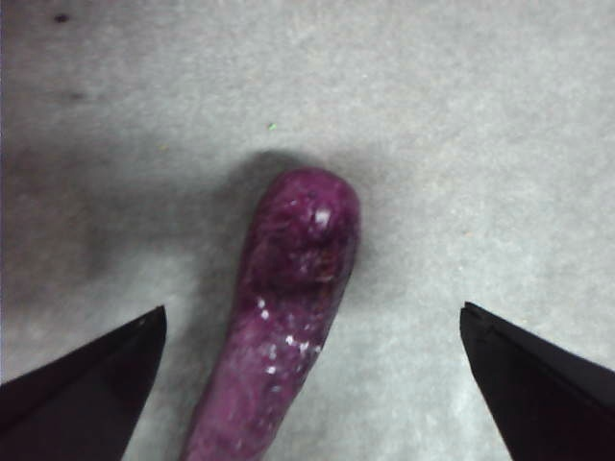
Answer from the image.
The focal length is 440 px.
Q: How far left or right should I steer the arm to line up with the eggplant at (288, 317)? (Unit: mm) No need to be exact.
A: left 9mm
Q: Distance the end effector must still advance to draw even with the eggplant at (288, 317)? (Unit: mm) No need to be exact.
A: 12mm
